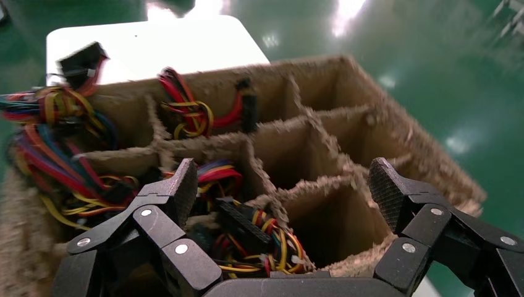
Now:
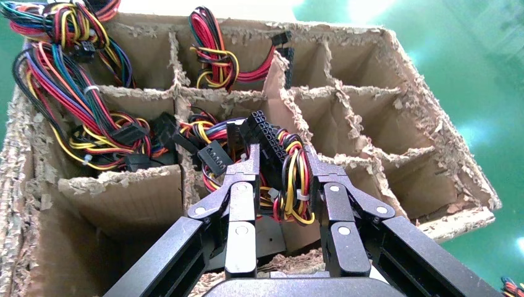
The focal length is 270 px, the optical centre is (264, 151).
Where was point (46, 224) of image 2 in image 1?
[44, 293]
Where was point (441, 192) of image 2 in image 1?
hidden
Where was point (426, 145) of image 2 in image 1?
[403, 152]
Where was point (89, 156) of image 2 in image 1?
[83, 220]
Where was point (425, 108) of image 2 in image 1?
[394, 119]
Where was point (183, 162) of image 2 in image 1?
hidden
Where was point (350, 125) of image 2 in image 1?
[328, 148]
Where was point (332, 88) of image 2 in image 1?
[305, 117]
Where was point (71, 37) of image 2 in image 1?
[58, 115]
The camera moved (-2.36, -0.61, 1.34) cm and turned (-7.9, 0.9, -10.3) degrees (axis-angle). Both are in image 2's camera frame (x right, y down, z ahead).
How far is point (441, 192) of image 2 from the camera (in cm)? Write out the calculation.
Same point in image 1: hidden, so can't triangulate
Estimated depth ~ 29.2 cm
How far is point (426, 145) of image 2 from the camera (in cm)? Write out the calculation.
Same point in image 1: (403, 152)
Lens distortion: small
Corrected for the turn = (403, 152) rotated by (7.9, -0.9, 10.3) degrees = (399, 139)
Disparity in x = 399 - 426 = -27 px
Pixels from centre = 399 - 264 = 135 px
Depth = (focal length * move right - pixels from centre * move ahead) / disparity = (270 * (-2.36) - 135 * 1.34) / (-27) = (-637.2 - 180.9) / (-27) = -818.1 / (-27) = 30.3 cm
